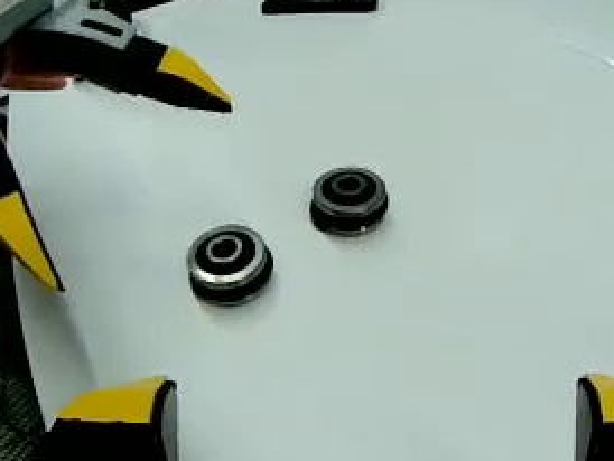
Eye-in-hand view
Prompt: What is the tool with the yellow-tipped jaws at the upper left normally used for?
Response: It is normally used for gripping and picking up objects.

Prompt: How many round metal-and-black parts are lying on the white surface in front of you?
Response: There are two round parts on the white surface.

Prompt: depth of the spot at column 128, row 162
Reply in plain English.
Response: Somewhere near 13.2 inches.

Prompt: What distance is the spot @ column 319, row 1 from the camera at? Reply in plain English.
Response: 21.9 inches from the camera.

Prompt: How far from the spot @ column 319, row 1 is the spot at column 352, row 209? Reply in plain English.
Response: Around 16.3 inches, point to point.

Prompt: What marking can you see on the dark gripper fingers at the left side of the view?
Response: They have yellow patches on their black surface.

